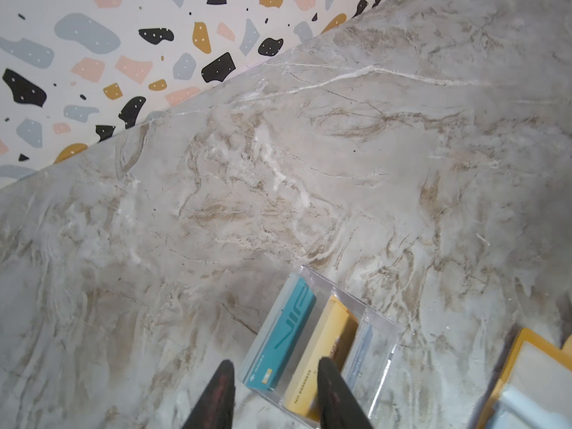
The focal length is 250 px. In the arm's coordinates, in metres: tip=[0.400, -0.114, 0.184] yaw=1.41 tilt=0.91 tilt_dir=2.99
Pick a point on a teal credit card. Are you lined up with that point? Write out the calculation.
Teal credit card: pixel (281, 343)
Going straight down, the gripper lands at: (274, 369)
Gap right in the picture ~ 0.005 m
Gap up in the picture ~ 0.018 m
Picture right, in the arm's axes = (cos(yaw), sin(yaw)) = (cos(1.41), sin(1.41)) = (0.160, 0.987)
Picture up, in the arm's axes = (-sin(yaw), cos(yaw)) = (-0.987, 0.160)
Move = gap right * picture right + gap up * picture up = 0.005 * (0.160, 0.987) + 0.018 * (-0.987, 0.160) = (-0.017, 0.008) m
Target = tip + move = (0.400, -0.114) + (-0.017, 0.008) = (0.383, -0.106) m
Distance to move = sqrt((-0.017)**2 + 0.008**2) = 0.019 m
Lined up (within 0.02 m)? 0.019 < 0.02, so yes
